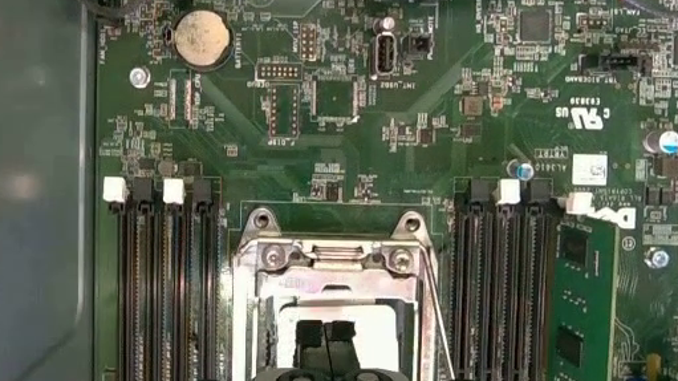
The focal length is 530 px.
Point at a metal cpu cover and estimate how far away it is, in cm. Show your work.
Pixel: (374, 283)
Opposite edges: (234, 299), (438, 305)
Size in the image = sqrt((438 - 234)^2 + (305 - 299)^2) = 204 px
Physical size ≈ 7.5 cm
Distance from the camera = focal length * physical size / size in the image = 530 * 7.5 / 204 = 19.5 cm
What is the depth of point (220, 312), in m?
0.195
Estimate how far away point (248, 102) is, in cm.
19.5
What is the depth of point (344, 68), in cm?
19.5
